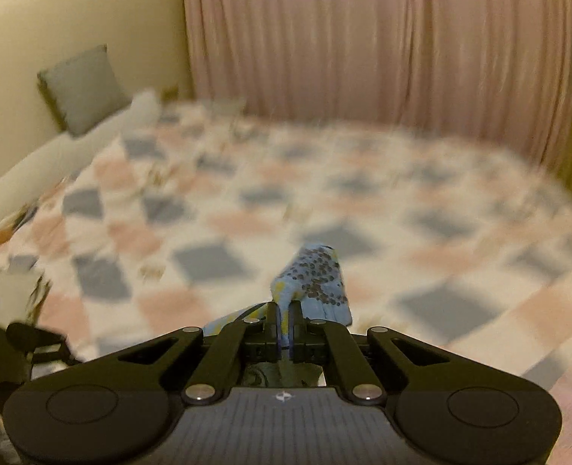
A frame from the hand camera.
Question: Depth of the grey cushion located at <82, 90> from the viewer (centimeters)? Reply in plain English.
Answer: 91.4 centimeters or so.

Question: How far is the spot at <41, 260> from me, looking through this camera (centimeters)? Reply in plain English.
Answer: 51.7 centimeters or so.

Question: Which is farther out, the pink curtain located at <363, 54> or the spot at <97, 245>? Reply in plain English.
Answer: I think the pink curtain located at <363, 54>.

